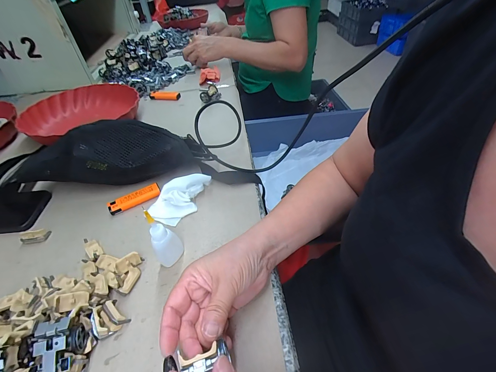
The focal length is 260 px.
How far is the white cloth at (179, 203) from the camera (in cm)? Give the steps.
Edge pixels: (198, 173), (164, 224)
Actual size ≈ 9.5 cm
Apparent size = √((198 - 164)² + (224 - 173)²) = 61 px
Depth = focal length × actual size / apparent size = 260 × 9.5 / 61 = 40.5 cm
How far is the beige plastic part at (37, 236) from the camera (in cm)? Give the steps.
Edge pixels: (19, 239), (51, 233)
Actual size ≈ 4.7 cm
Apparent size = √((51 - 19)² + (239 - 233)²) = 33 px
Depth = focal length × actual size / apparent size = 260 × 4.7 / 33 = 37.0 cm
